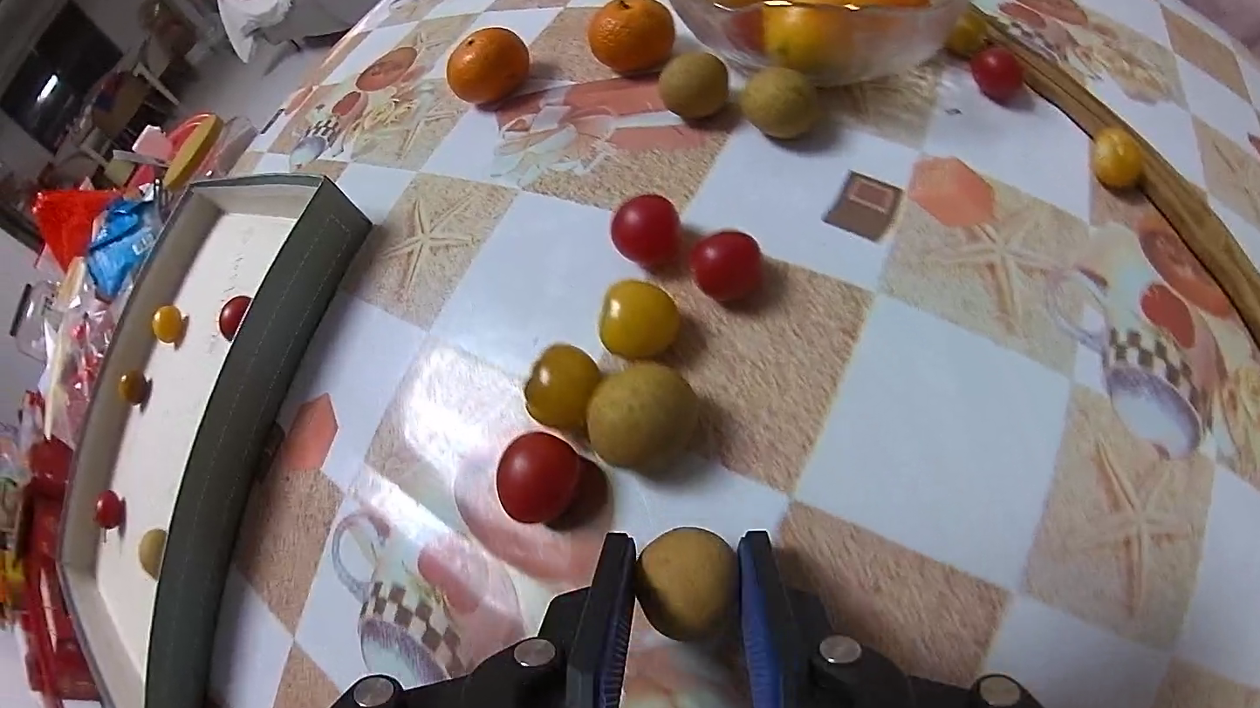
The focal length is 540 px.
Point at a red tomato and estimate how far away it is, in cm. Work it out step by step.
Pixel: (538, 467)
Edges: (526, 522), (548, 434)
Size in the image = √((548 - 526)² + (522 - 434)²) = 91 px
Actual size ≈ 2.4 cm
Depth = focal length × actual size / size in the image = 540 × 2.4 / 91 = 14.2 cm
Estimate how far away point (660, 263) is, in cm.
16.2
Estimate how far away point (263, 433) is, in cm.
17.5
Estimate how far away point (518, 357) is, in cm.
16.3
